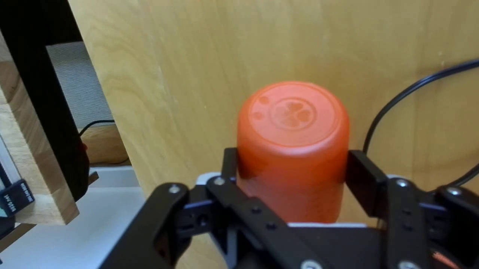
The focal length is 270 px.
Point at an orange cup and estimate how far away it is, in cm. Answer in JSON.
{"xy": [293, 121], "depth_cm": 13.6}
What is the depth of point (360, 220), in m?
0.254
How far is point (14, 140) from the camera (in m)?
0.362
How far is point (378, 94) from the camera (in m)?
0.208
